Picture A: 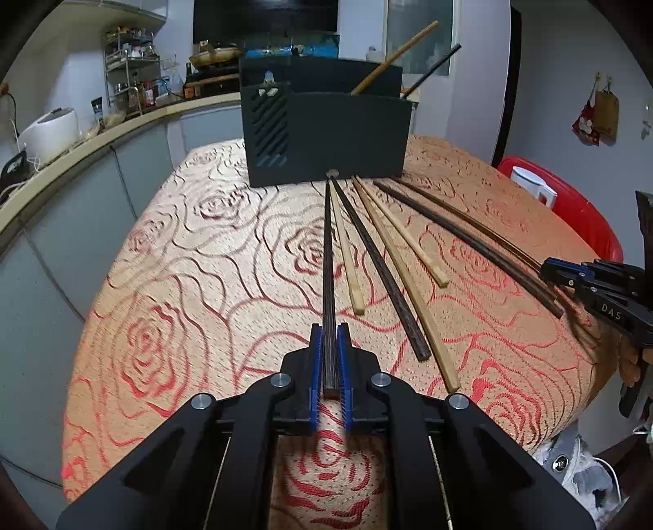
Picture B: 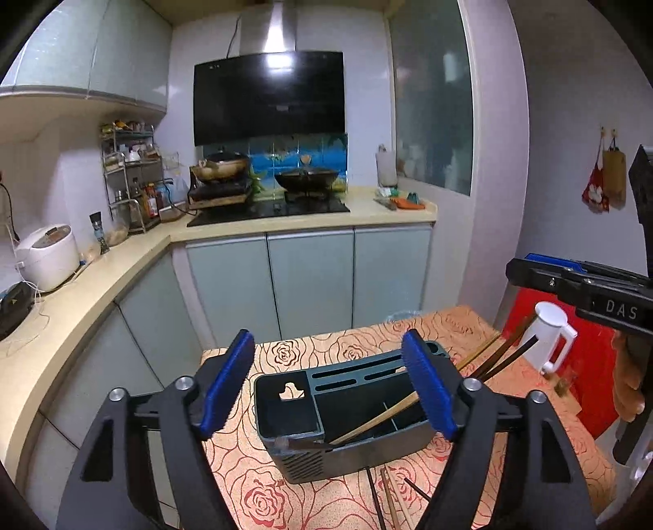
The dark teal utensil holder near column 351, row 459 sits 22.4 cm from the camera.
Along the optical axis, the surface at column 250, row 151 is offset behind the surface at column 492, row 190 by 56.3 cm.
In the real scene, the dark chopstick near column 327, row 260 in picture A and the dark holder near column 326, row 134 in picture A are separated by 16.7 cm, point to point.
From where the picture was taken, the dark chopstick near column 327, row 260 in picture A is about 19.1 cm away.
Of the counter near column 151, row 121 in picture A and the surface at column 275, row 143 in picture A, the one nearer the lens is the surface at column 275, row 143 in picture A.
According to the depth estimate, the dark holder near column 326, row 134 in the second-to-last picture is 26.2 cm from the camera.
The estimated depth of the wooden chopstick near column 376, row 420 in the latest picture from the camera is 23.6 cm.
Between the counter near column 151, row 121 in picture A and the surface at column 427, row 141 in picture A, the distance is 100.5 cm.
